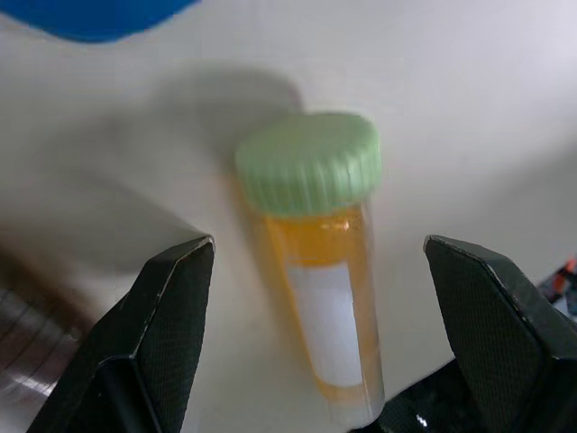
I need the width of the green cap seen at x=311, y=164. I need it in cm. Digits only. 3.3
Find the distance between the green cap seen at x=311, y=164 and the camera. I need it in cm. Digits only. 7.3
